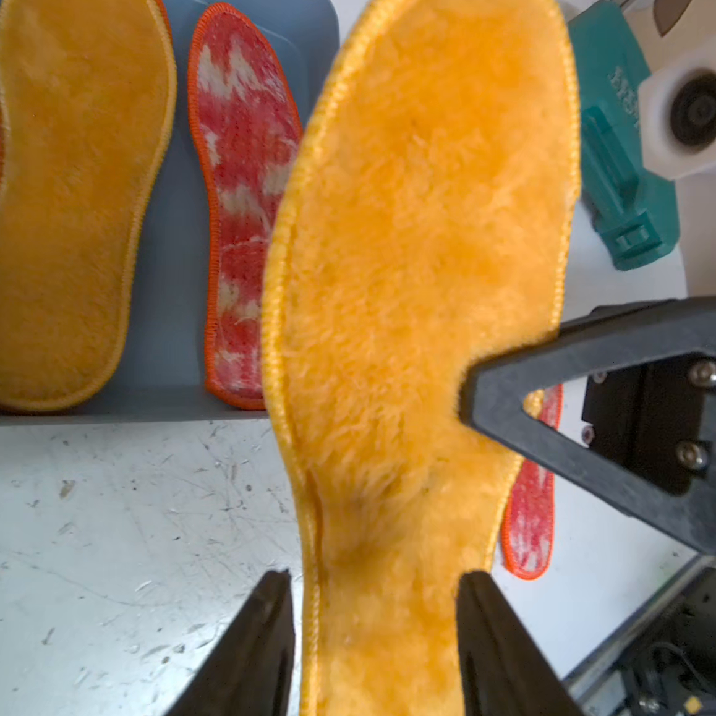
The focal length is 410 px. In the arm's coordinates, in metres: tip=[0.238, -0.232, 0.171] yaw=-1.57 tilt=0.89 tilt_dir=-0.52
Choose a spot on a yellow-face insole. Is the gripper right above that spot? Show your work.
Yellow-face insole: at (85, 74)
Spot straight below the gripper: (357, 583)
Offset right in the image ≈ -0.095 m
Offset up in the image ≈ 0.216 m
Image right, in the arm's axes = (cos(yaw), sin(yaw)) = (cos(-1.57), sin(-1.57)) = (0.001, -1.000)
Image up, in the arm's axes = (-sin(yaw), cos(yaw)) = (1.000, 0.001)
Move = offset right × image right + offset up × image up = -0.095 × (0.001, -1.000) + 0.216 × (1.000, 0.001) = (0.216, 0.095) m
Target = tip + move = (0.238, -0.232) + (0.216, 0.095) = (0.454, -0.137) m
Length of the move = √(0.216² + 0.095²) = 0.236 m
Lined up (within 0.02 m)? 0.236 ≥ 0.02, so no
